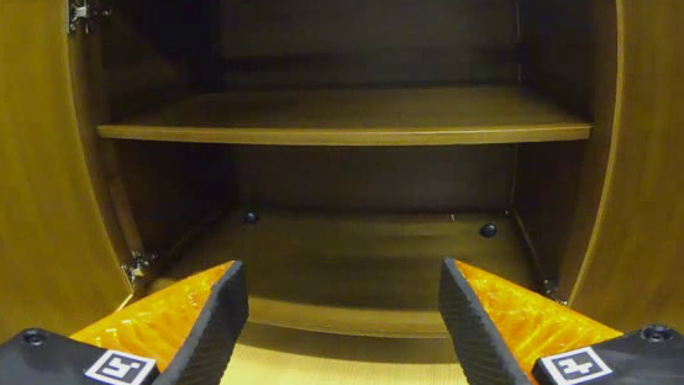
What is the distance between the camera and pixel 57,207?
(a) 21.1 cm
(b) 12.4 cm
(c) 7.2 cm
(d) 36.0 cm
(d) 36.0 cm
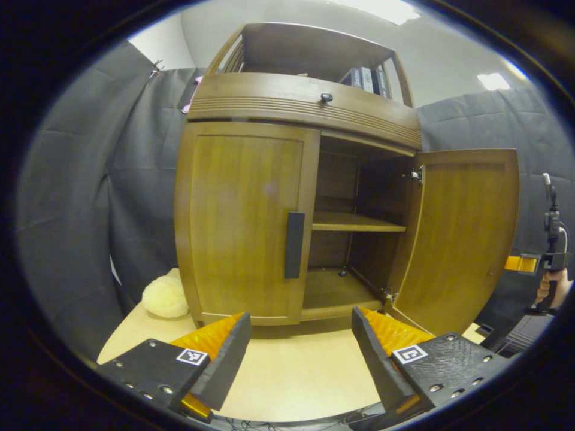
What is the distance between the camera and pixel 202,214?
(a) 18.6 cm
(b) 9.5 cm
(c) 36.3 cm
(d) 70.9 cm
(c) 36.3 cm
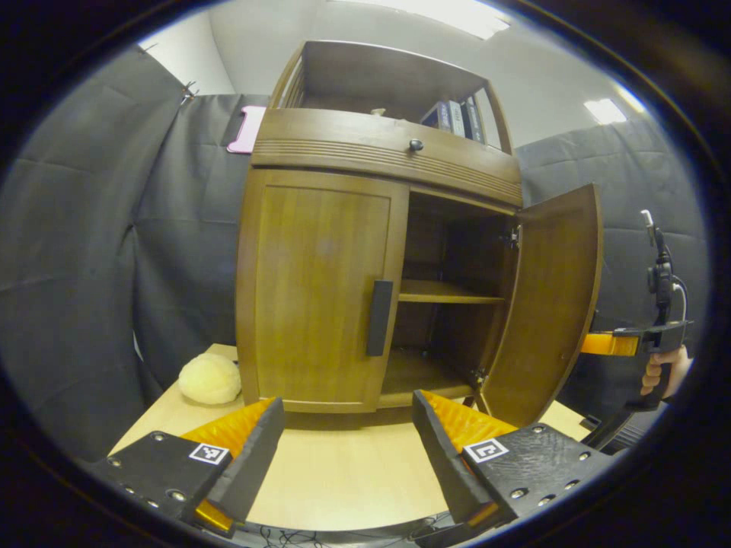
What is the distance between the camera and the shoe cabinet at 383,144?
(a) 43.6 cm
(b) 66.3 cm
(a) 43.6 cm
